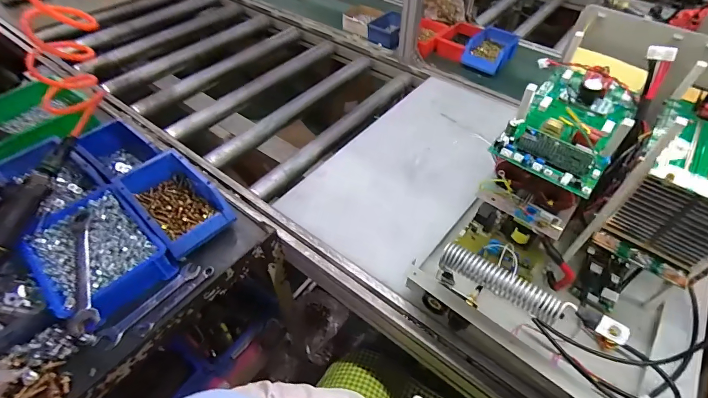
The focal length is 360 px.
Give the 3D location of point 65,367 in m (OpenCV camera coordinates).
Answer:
(-0.373, 0.218, 0.485)

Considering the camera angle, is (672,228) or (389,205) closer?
(672,228)

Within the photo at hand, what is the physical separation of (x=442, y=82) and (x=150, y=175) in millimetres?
706

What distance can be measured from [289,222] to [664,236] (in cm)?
55.8

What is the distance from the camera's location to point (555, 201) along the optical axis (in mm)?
483

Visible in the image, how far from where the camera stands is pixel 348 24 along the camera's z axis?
1.10 metres

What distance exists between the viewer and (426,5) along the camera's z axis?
1050mm

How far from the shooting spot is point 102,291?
50.1 cm

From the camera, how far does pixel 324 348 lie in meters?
1.09

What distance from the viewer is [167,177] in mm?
672

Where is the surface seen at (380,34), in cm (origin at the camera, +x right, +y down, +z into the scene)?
(8.2, -50.2, 109.2)

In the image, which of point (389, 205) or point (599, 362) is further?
point (389, 205)

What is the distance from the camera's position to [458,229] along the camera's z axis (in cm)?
61.0

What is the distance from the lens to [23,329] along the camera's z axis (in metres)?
0.50

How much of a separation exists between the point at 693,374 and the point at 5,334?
36.51 inches

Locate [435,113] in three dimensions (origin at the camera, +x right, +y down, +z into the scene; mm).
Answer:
(199, -209, 865)

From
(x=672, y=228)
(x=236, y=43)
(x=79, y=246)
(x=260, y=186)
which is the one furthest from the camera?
(x=236, y=43)

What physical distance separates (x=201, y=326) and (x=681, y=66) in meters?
1.00

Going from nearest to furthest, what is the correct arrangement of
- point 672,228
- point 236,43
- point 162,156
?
point 672,228
point 162,156
point 236,43

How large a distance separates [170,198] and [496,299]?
565 millimetres

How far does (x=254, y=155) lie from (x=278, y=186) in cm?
44.0

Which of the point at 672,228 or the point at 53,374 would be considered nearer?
the point at 672,228

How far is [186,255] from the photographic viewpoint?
584 millimetres
